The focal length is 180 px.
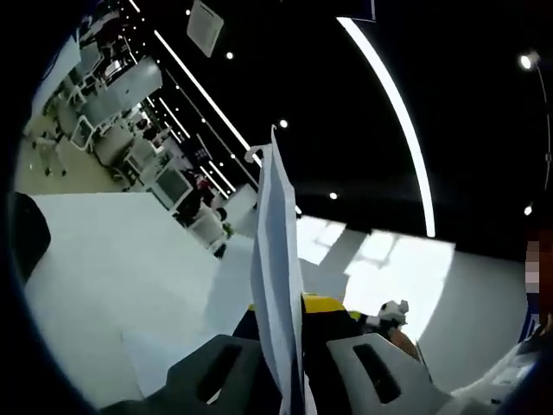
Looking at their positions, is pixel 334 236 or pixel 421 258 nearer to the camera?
pixel 421 258

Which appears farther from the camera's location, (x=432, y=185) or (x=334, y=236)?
(x=334, y=236)

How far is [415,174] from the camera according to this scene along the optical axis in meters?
2.19

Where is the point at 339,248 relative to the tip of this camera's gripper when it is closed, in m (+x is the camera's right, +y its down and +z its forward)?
(0.933, 0.758, 3.429)

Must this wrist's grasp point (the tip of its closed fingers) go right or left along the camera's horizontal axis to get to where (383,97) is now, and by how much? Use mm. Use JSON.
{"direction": "right", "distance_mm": 1106}

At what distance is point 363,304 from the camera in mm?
2351

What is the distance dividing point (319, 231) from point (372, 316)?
13.311ft

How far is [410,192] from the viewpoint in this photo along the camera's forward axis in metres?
2.45

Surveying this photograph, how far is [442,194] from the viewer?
2.02 metres

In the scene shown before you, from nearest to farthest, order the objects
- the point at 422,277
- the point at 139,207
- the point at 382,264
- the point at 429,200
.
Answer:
the point at 139,207 < the point at 429,200 < the point at 422,277 < the point at 382,264

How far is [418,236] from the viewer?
2.60m

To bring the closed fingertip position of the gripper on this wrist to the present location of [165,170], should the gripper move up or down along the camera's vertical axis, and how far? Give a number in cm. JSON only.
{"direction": "up", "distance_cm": 48.7}

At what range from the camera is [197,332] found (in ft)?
0.64

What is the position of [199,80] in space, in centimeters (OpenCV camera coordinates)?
(-226.1, -306.6, 313.1)

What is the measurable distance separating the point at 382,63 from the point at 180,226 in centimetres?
192.5

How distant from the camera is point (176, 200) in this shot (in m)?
1.77

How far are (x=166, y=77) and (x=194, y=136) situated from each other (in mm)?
4457

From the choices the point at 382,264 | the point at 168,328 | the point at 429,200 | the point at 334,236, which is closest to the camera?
the point at 168,328

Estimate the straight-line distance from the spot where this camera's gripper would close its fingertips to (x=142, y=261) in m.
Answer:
0.28

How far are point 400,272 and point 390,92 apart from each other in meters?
2.47

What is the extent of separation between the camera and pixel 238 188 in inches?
238.95

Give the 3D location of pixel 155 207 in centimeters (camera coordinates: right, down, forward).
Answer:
(-56.9, -0.3, 59.2)

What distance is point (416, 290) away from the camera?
6.463 ft

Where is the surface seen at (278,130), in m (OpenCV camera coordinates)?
(-0.294, -1.566, 3.439)

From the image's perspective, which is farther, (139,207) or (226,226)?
(226,226)

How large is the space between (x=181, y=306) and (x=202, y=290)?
152 mm

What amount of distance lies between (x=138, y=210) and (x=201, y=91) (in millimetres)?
4125
